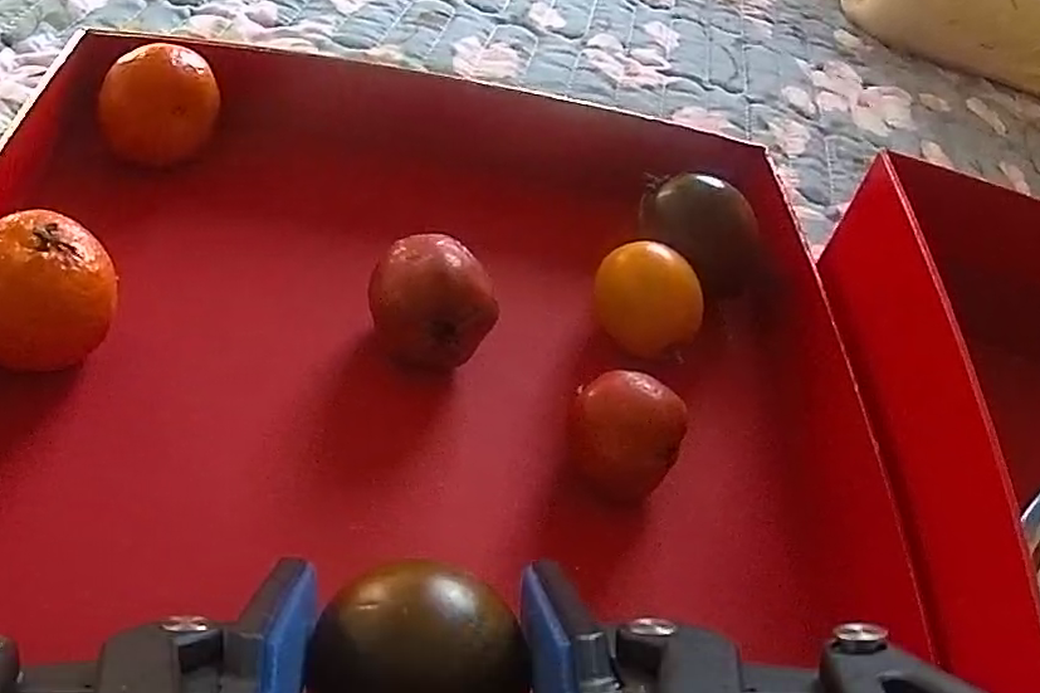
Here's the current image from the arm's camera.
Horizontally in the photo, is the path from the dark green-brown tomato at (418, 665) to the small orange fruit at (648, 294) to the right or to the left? Right
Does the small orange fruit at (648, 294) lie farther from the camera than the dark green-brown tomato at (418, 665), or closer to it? Farther
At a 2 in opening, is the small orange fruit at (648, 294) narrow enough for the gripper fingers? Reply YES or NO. YES
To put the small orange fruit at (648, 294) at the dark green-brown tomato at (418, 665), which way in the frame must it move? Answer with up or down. Down
